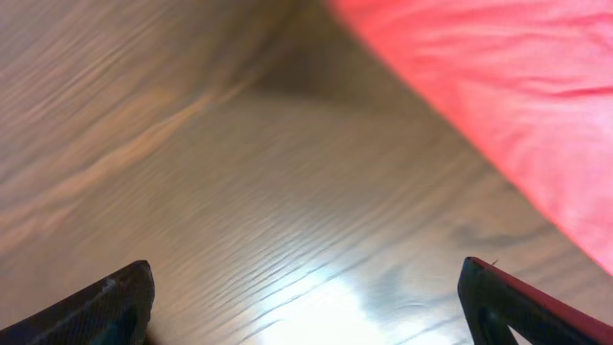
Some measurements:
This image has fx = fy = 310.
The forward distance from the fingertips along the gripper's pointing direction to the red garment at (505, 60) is 16.6 centimetres.
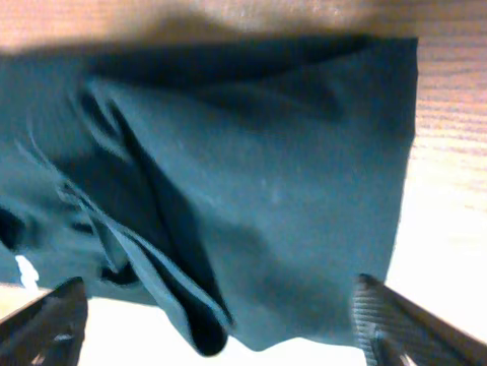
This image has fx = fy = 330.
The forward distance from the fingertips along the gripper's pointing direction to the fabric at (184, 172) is 5.8 centimetres.
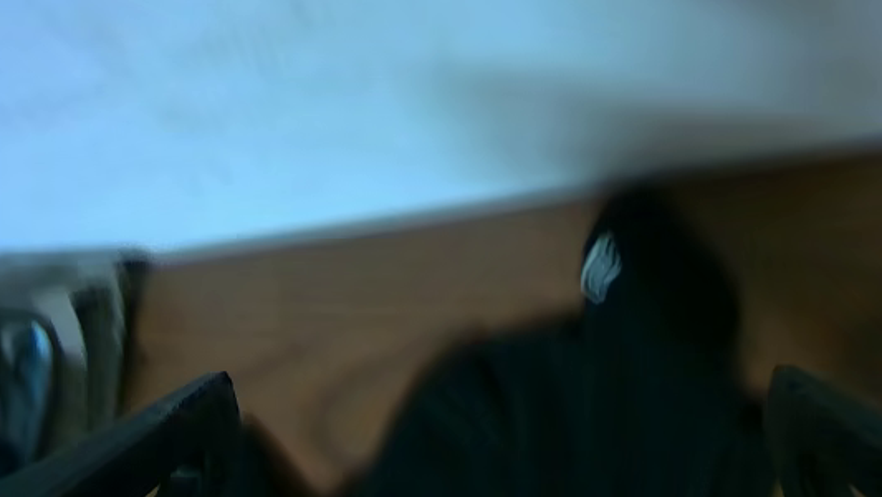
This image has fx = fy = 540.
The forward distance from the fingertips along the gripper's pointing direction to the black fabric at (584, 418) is 9.6 centimetres.
